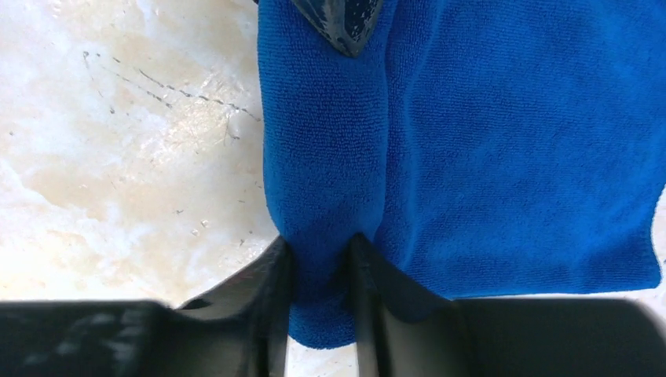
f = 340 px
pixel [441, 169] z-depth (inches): 5.9
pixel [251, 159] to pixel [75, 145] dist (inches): 2.7
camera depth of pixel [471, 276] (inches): 6.5
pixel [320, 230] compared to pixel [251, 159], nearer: pixel [320, 230]
